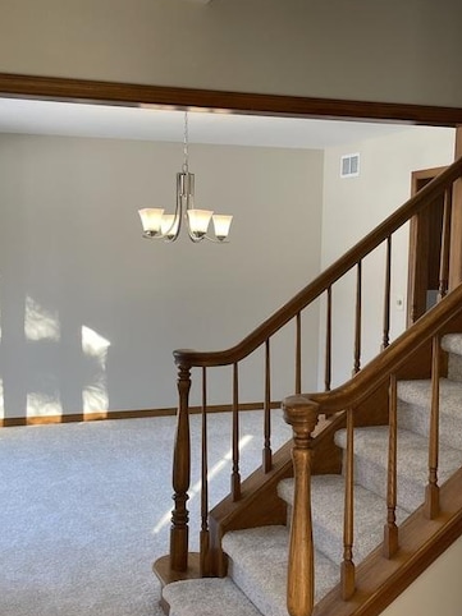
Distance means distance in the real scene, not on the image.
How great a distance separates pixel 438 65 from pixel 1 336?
4.78 m

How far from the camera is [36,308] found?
7.28 meters

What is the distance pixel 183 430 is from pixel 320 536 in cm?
74

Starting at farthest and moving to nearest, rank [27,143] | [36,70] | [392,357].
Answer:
[27,143] > [36,70] > [392,357]

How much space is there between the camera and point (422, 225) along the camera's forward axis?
6.32 metres

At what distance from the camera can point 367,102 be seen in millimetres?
3479

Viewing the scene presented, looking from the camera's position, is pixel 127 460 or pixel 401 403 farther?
pixel 127 460

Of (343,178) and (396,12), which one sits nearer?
(396,12)

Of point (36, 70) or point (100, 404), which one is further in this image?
point (100, 404)

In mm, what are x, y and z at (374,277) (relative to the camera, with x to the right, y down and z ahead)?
(1174, -242, 6939)

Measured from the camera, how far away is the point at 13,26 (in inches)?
120

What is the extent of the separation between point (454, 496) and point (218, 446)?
402 cm

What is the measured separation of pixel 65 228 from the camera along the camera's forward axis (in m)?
7.29

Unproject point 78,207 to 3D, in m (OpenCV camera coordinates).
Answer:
(-1.30, -0.85, 7.32)

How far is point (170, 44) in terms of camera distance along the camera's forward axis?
10.6ft

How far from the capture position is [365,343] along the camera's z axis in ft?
23.2

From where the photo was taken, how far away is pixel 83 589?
3.73m

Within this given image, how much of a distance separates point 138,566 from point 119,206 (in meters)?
4.05

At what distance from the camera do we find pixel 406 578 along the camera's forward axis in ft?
8.19

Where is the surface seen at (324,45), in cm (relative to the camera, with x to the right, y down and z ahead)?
(37, -104, 342)

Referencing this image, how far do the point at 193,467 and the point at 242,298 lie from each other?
240 cm

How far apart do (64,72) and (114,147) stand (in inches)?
171

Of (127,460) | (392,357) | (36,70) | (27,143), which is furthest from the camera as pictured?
(27,143)
